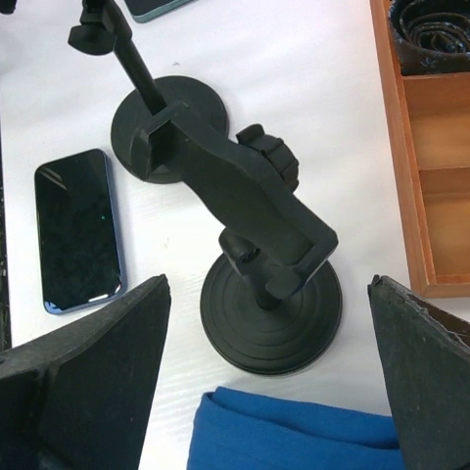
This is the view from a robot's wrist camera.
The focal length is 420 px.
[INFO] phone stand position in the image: (258, 211)
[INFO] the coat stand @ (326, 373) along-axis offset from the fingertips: No coat stand visible
